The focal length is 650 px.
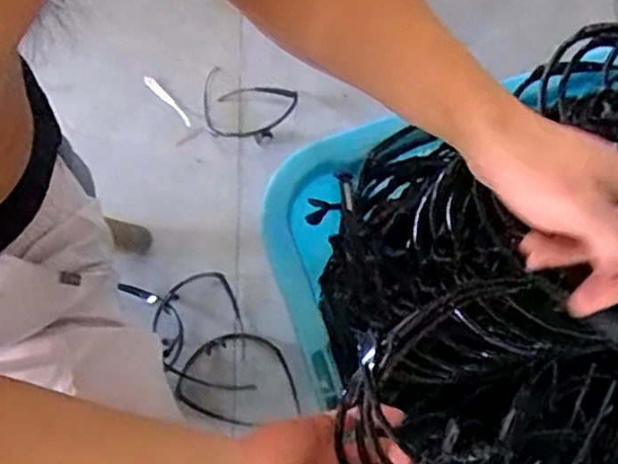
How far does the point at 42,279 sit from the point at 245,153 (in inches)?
22.97

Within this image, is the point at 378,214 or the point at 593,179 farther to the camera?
the point at 378,214

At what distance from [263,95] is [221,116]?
0.073 metres

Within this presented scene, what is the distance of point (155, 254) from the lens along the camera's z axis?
975mm

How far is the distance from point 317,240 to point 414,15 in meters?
0.309

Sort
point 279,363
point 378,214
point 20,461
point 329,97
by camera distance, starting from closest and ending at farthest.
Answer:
point 20,461, point 378,214, point 279,363, point 329,97

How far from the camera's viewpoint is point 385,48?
408mm

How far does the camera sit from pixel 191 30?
3.435 feet

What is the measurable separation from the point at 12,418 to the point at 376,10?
32.0cm

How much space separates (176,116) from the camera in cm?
103.3

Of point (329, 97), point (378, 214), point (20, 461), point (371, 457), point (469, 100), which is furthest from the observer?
point (329, 97)

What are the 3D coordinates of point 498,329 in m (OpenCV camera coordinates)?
(0.149, 0.077, 0.519)

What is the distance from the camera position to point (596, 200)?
0.351 metres

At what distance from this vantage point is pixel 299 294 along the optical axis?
58.7 cm

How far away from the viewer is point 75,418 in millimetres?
375

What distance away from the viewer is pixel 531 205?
1.201 ft

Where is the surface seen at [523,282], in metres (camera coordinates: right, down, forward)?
(0.164, 0.038, 0.503)

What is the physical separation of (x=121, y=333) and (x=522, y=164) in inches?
12.53

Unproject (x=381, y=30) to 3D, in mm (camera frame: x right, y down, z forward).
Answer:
(45, -126, 408)

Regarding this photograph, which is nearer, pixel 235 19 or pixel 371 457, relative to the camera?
pixel 371 457

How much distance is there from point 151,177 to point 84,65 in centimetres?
22.1

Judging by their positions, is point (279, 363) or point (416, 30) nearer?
point (416, 30)

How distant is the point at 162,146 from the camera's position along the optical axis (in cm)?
103.1
